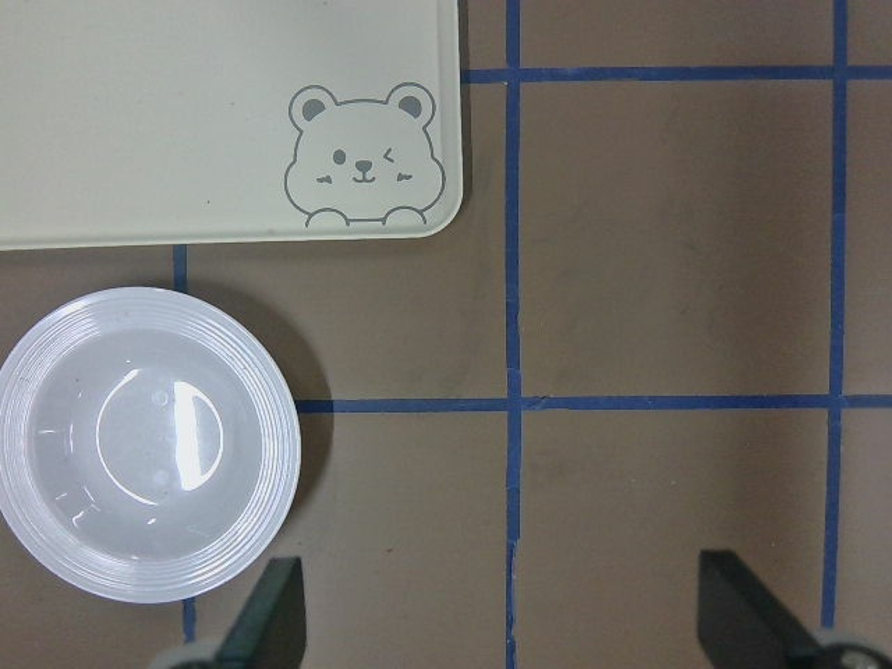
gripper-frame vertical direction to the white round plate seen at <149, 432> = down
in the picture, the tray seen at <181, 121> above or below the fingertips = above
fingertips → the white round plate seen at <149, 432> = 39.7 cm
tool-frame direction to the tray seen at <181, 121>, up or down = up
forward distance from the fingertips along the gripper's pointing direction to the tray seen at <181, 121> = 32.5 cm
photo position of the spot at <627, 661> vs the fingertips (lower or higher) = lower
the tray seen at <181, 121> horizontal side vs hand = left
